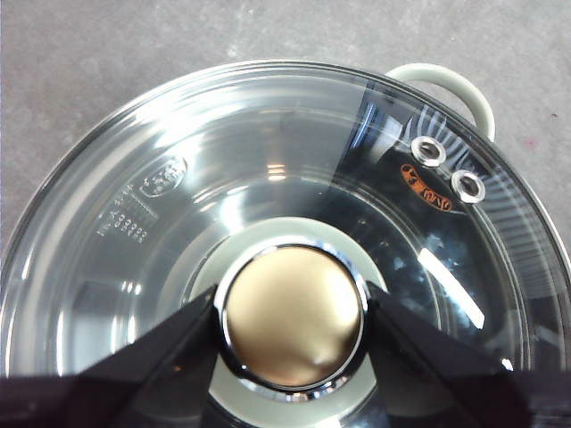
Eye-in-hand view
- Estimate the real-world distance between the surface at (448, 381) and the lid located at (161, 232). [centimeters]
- approx. 14.9 centimeters
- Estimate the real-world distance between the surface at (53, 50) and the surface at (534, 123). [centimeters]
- approx. 42.2 centimeters
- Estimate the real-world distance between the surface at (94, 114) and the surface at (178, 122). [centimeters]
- approx. 19.9 centimeters
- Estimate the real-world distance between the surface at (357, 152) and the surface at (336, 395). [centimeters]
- approx. 11.0 centimeters
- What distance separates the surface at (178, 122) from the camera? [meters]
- approx. 0.180 meters
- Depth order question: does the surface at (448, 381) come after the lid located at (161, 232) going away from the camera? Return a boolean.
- false
